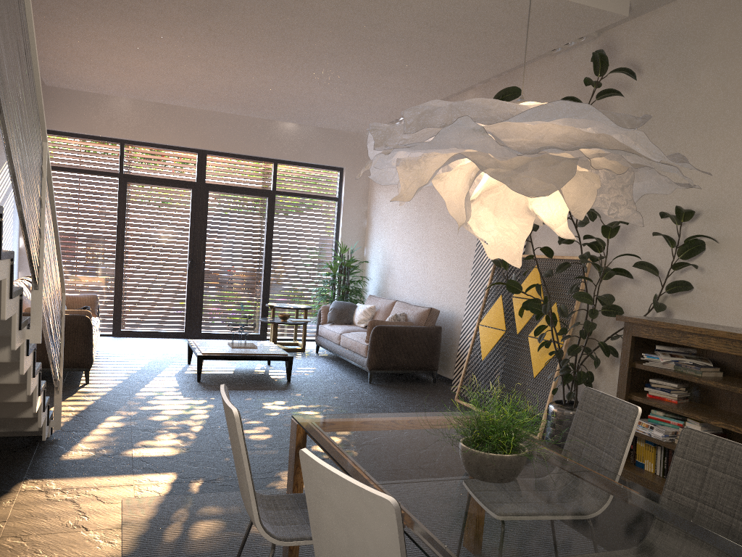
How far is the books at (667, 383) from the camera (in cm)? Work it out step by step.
Opposite edges: (648, 382), (686, 386)
Physical size ≈ 26.8 cm
Size in pixels = sqrt((686 - 648)^2 + (386 - 382)^2) = 38 px
Focal length ≈ 640 px
Depth = focal length * physical size / size in pixels = 640 * 26.8 / 38 = 451.4 cm
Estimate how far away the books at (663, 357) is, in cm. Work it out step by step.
Opposite edges: (641, 355), (685, 358)
Physical size ≈ 30.5 cm
Size in pixels = sqrt((685 - 641)^2 + (358 - 355)^2) = 44 px
Depth = focal length * physical size / size in pixels = 640 * 30.5 / 44 = 443.6 cm
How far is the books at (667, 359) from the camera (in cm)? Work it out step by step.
Opposite edges: (641, 358), (685, 358)
Physical size ≈ 31.1 cm
Size in pixels = 685 - 641 = 44 px
Depth = focal length * physical size / size in pixels = 640 * 31.1 / 44 = 452.4 cm
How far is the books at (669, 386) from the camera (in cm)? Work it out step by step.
Opposite edges: (648, 383), (686, 390)
Physical size ≈ 26.9 cm
Size in pixels = sqrt((686 - 648)^2 + (390 - 383)^2) = 39 px
Depth = focal length * physical size / size in pixels = 640 * 26.9 / 39 = 441.4 cm
